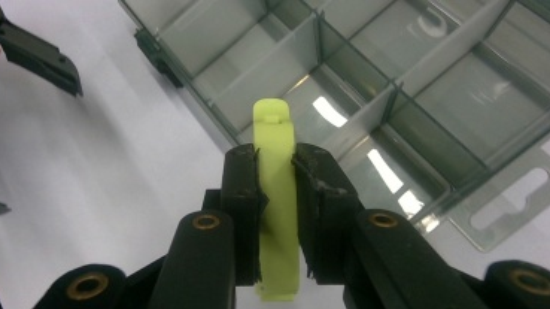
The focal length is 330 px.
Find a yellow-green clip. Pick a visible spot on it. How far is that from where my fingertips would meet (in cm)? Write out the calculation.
Where the fingertips would meet: pixel (277, 197), depth ≈ 11.2 cm
Yellow-green clip: pixel (277, 160), depth ≈ 9.2 cm
Forward = object depth - fingertip depth = 9.2 - 11.2 = -2.0 cm
Right of the fingertips ≈ -0.1 cm
Down from the fingertips ≈ -1.2 cm
Total distance = √(forward² + right² + down²) = √((-2.0)² + (-0.1)² + (-1.2)²) = 2.3 cm
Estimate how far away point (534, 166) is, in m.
0.148
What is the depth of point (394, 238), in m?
0.066
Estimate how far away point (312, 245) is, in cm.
8.1
